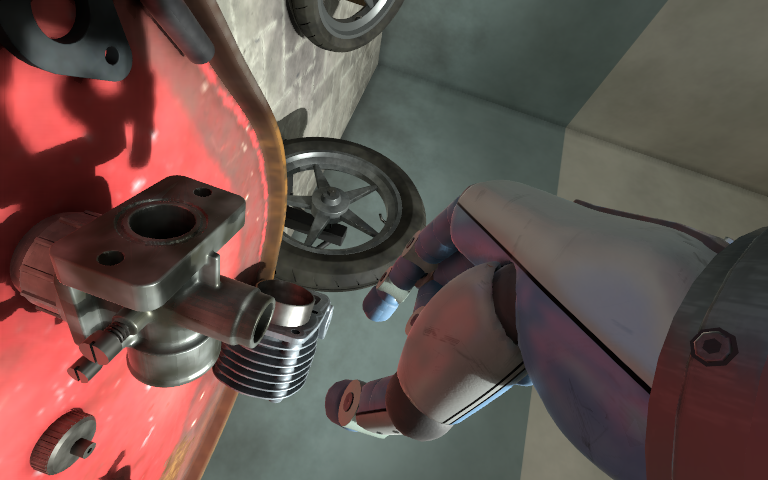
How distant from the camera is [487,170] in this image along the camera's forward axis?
73.96 inches

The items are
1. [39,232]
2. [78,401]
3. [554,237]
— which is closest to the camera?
[554,237]

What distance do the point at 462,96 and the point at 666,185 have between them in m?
1.179

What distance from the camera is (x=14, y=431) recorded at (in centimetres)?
17.4

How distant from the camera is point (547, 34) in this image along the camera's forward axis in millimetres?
1697

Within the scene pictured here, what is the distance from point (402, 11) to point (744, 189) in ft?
6.782

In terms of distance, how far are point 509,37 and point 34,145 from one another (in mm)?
1994

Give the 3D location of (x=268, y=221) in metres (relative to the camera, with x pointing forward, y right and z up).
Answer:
(0.407, -0.125, 0.020)

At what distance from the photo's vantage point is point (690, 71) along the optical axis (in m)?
1.642

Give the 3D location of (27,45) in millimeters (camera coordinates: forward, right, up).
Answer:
(119, -113, 61)

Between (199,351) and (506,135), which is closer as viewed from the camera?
(199,351)

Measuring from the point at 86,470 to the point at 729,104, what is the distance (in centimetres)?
241.4

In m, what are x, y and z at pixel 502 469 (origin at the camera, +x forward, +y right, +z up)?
(1.309, 0.412, -0.799)

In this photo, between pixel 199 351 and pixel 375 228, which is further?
pixel 375 228

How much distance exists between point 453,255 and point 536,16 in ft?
6.268

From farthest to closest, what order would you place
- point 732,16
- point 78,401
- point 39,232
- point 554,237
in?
point 732,16
point 78,401
point 39,232
point 554,237

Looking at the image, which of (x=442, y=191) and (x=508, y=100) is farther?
(x=508, y=100)

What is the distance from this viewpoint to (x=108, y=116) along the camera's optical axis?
0.540 feet

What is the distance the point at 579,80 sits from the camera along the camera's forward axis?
1831mm

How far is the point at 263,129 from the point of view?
30.3cm

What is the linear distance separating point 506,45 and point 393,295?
6.500 feet

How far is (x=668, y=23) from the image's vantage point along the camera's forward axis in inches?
59.71

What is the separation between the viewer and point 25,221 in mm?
144
